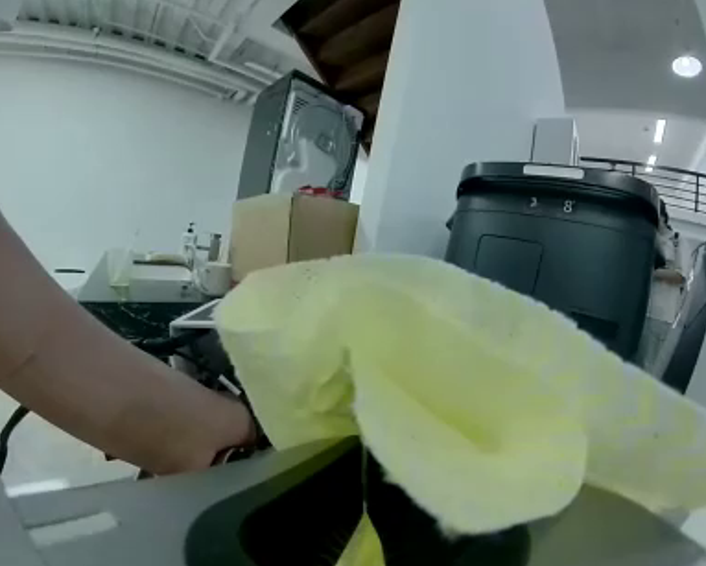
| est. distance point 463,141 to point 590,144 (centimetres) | 540 |
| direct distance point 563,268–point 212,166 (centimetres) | 322 |
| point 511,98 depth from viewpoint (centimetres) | 127 |
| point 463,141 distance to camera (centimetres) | 100 |
